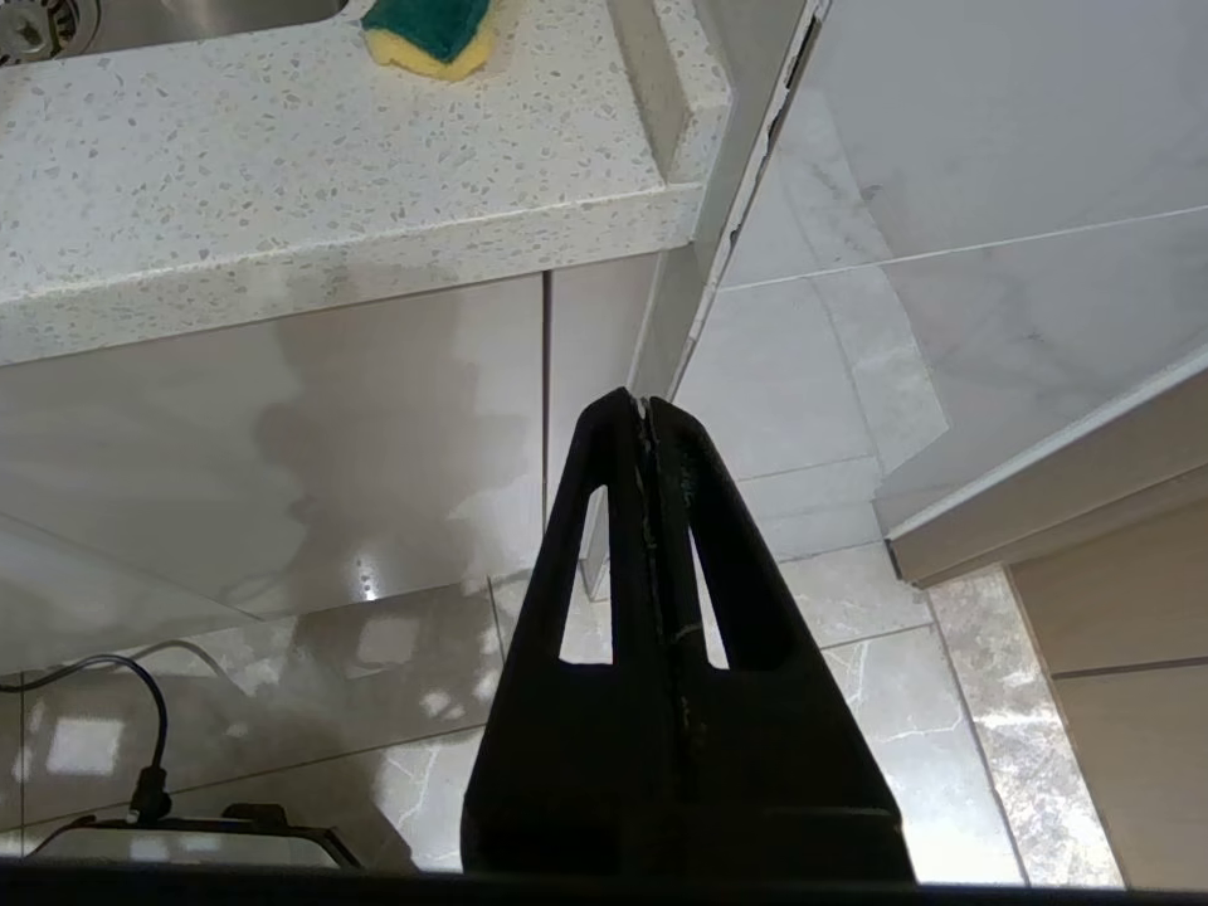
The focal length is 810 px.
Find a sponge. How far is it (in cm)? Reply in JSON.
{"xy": [439, 54], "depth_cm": 27.7}
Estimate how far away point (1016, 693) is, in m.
0.956
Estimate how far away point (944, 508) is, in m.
0.862
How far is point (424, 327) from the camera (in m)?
0.368
